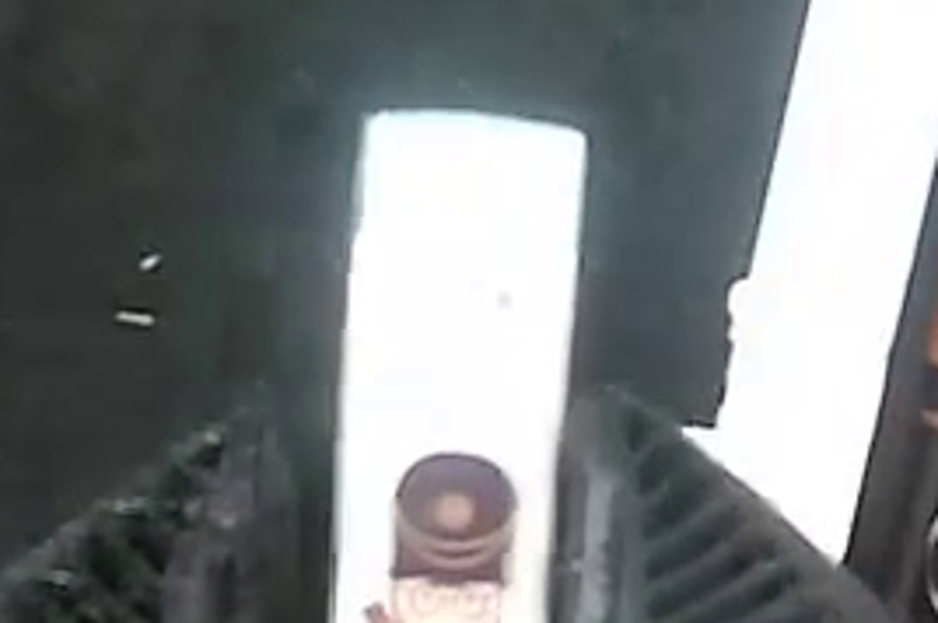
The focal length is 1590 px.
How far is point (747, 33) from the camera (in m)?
0.132
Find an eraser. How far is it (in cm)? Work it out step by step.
Position in the image: (470, 201)
Endpoints: (338, 506), (554, 522)
Span in the image = sqrt((554 - 338)^2 + (522 - 506)^2) = 217 px
Physical span: about 1.6 cm
Depth = focal length * physical span / span in the image = 1590 * 1.6 / 217 = 11.7 cm
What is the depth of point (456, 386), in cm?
11.6
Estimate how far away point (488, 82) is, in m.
0.131
